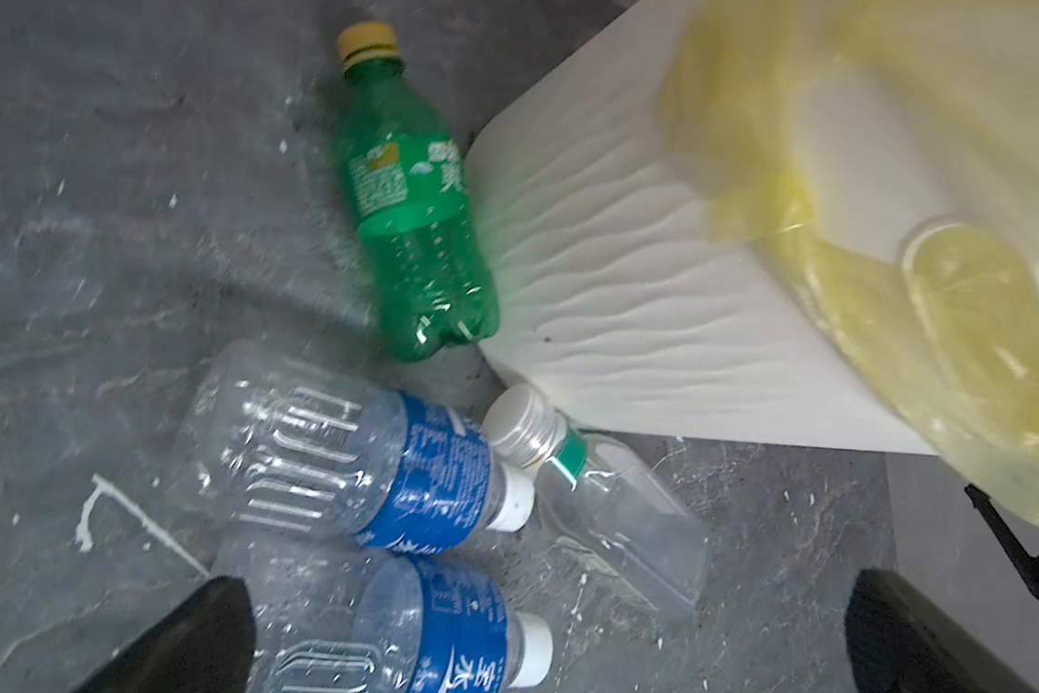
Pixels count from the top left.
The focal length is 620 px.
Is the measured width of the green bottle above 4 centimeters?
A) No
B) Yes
B
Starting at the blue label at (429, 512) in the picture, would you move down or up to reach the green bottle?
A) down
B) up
B
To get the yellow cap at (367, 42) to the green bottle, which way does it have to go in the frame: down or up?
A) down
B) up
A
